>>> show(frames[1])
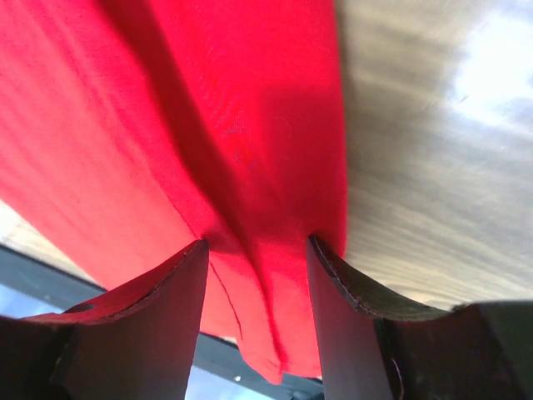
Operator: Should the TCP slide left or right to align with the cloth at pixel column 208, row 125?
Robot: left
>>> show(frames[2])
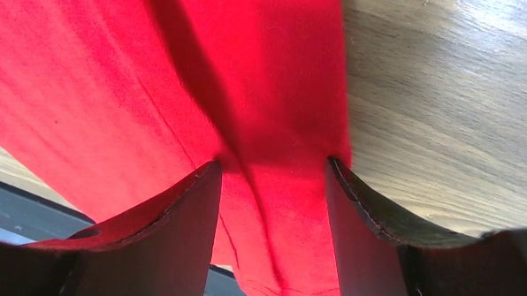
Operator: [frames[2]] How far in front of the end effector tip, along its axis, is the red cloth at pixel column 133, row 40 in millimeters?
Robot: around 18mm
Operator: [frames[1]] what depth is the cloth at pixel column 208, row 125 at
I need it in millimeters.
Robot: around 112mm
